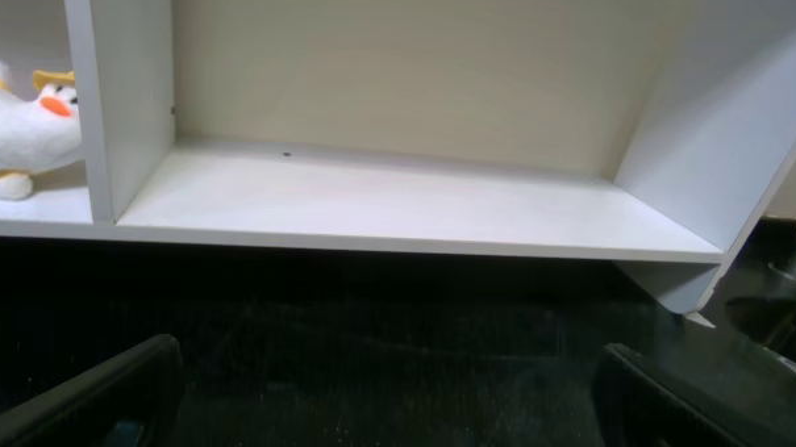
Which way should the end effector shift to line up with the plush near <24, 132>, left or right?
left
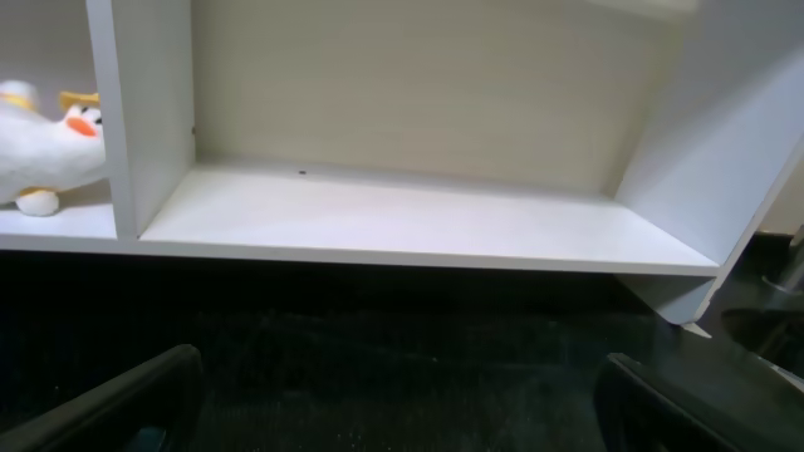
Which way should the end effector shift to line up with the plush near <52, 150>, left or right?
left
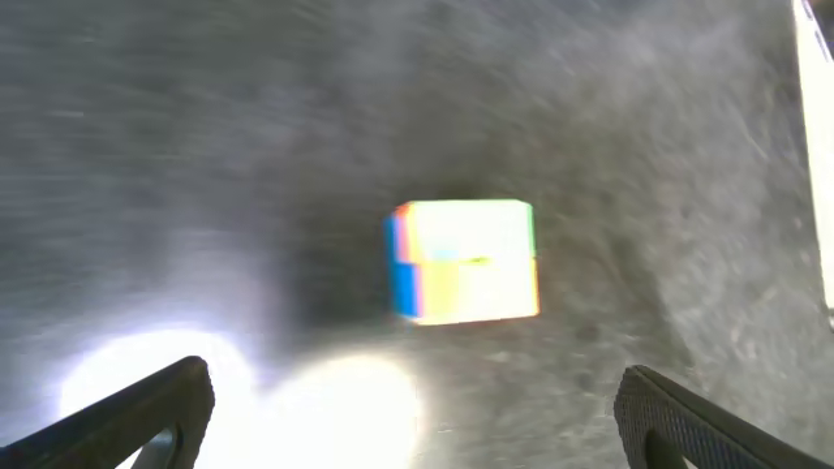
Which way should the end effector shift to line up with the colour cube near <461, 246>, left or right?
right
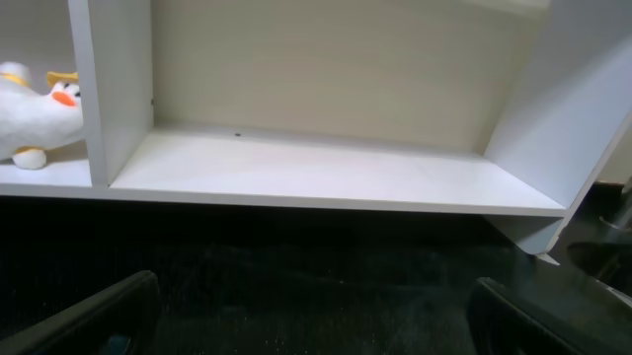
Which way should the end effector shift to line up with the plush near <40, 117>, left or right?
left
